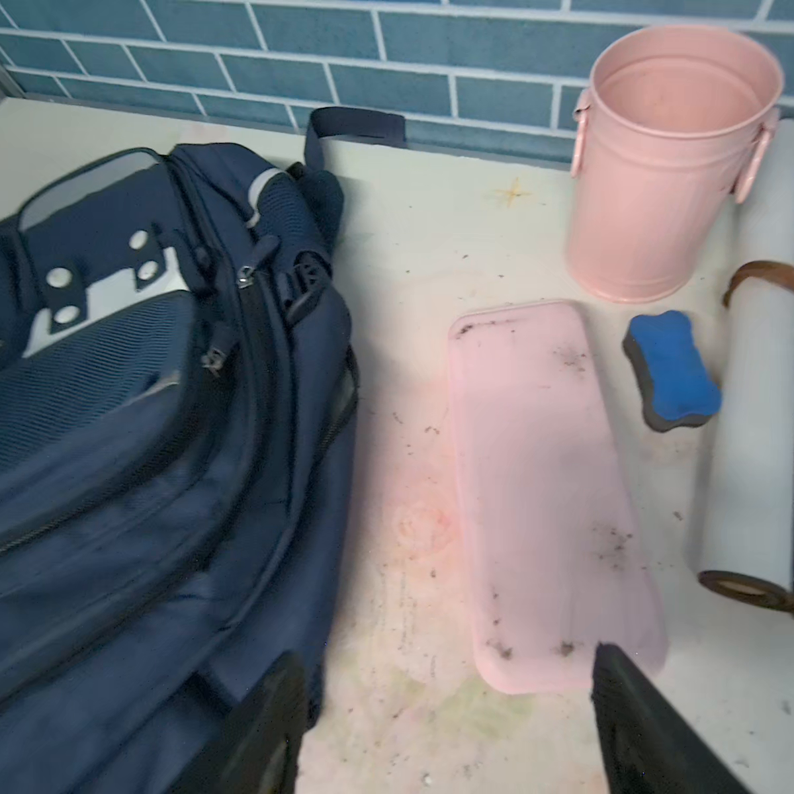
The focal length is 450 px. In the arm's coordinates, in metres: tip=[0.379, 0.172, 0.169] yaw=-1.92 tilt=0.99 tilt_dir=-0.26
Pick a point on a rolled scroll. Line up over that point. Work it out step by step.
Rolled scroll: pixel (759, 412)
Where the gripper would land: (478, 678)
Offset right in the image: about 0.159 m
Offset up in the image: about 0.115 m
Image right, in the arm's axes = (cos(yaw), sin(yaw)) = (cos(-1.92), sin(-1.92)) = (-0.342, -0.940)
Image up, in the arm's axes = (-sin(yaw), cos(yaw)) = (0.940, -0.342)
Move = offset right * image right + offset up * image up = 0.159 * (-0.342, -0.940) + 0.115 * (0.940, -0.342) = (0.054, -0.189) m
Goal = tip + move = (0.379, 0.172) + (0.054, -0.189) = (0.433, -0.017) m
Distance to move = sqrt(0.054^2 + (-0.189)^2) = 0.197 m
Lined up before the move (within 0.02 m)? 0.197 >= 0.02, so no
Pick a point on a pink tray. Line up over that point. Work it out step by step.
Pink tray: pixel (539, 495)
Where the gripper would land: (478, 678)
Offset right in the image: about 0.038 m
Offset up in the image: about 0.078 m
Image right, in the arm's axes = (cos(yaw), sin(yaw)) = (cos(-1.92), sin(-1.92)) = (-0.342, -0.940)
Image up, in the arm's axes = (-sin(yaw), cos(yaw)) = (0.940, -0.342)
Move = offset right * image right + offset up * image up = 0.038 * (-0.342, -0.940) + 0.078 * (0.940, -0.342) = (0.060, -0.062) m
Goal = tip + move = (0.379, 0.172) + (0.060, -0.062) = (0.439, 0.110) m
Distance to move = sqrt(0.060^2 + (-0.062)^2) = 0.086 m
Lined up before the move (within 0.02 m)? 0.086 >= 0.02, so no
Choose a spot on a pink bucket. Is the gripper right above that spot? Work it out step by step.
Pink bucket: pixel (670, 173)
Where the gripper would land: (478, 678)
Offset right in the image: about 0.117 m
Offset up in the image: about 0.215 m
Image right, in the arm's axes = (cos(yaw), sin(yaw)) = (cos(-1.92), sin(-1.92)) = (-0.342, -0.940)
Image up, in the arm's axes = (-sin(yaw), cos(yaw)) = (0.940, -0.342)
Move = offset right * image right + offset up * image up = 0.117 * (-0.342, -0.940) + 0.215 * (0.940, -0.342) = (0.162, -0.184) m
Goal = tip + move = (0.379, 0.172) + (0.162, -0.184) = (0.541, -0.012) m
Distance to move = sqrt(0.162^2 + (-0.184)^2) = 0.245 m
Lined up (within 0.02 m)? 0.245 >= 0.02, so no
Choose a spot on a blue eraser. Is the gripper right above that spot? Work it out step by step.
Blue eraser: pixel (673, 371)
Where the gripper would land: (478, 678)
Offset right in the image: about 0.126 m
Offset up in the image: about 0.150 m
Image right, in the arm's axes = (cos(yaw), sin(yaw)) = (cos(-1.92), sin(-1.92)) = (-0.342, -0.940)
Image up, in the arm's axes = (-sin(yaw), cos(yaw)) = (0.940, -0.342)
Move = offset right * image right + offset up * image up = 0.126 * (-0.342, -0.940) + 0.150 * (0.940, -0.342) = (0.098, -0.170) m
Goal = tip + move = (0.379, 0.172) + (0.098, -0.170) = (0.477, 0.002) m
Distance to move = sqrt(0.098^2 + (-0.170)^2) = 0.196 m
Lined up (within 0.02 m)? 0.196 >= 0.02, so no
